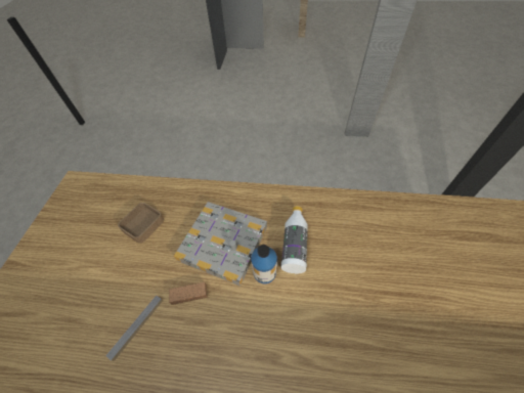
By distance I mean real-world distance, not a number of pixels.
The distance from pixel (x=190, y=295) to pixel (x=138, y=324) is 143 mm.
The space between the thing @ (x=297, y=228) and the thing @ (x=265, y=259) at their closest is 13 mm.
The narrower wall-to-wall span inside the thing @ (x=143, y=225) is 88 mm.
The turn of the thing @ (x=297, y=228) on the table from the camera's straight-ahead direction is 10°.
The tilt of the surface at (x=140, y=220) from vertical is 89°.
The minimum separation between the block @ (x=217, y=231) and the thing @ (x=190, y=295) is 31 mm.
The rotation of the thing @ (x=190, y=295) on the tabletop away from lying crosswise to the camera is 11°.
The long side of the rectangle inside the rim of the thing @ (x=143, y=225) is 101 mm.
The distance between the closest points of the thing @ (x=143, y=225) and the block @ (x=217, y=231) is 114 mm.
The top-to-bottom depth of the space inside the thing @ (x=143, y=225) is 29 mm.
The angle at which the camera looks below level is 54°.
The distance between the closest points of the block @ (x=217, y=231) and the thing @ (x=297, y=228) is 56 mm.
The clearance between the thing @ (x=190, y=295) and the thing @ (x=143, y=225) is 193 mm.
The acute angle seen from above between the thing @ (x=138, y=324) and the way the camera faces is 35°.
